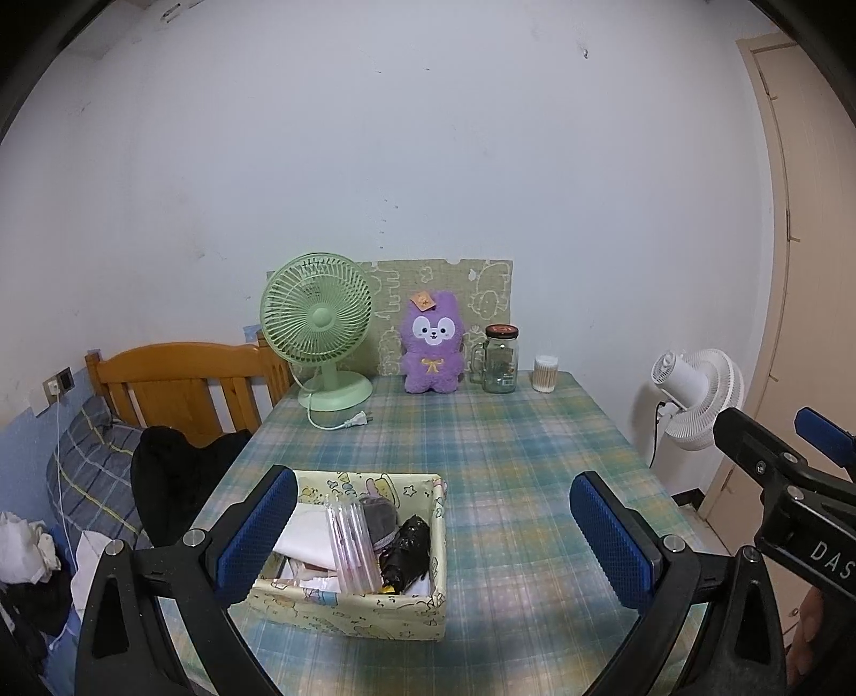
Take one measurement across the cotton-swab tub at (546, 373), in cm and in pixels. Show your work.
Physical span: about 8.4 cm
Edge pixels: (542, 392), (547, 355)
Span in the image = sqrt((547 - 542)^2 + (392 - 355)^2) = 37 px
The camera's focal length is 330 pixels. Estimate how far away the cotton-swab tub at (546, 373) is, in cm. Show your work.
Depth = focal length * physical span / span in the image = 330 * 8.4 / 37 = 74.9 cm
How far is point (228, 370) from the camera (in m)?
0.785
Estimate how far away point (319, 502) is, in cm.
34.9
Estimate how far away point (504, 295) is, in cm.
76.1
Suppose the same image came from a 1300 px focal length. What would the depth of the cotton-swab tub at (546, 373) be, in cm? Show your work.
Depth = focal length * physical span / span in the image = 1300 * 8.4 / 37 = 295.1 cm
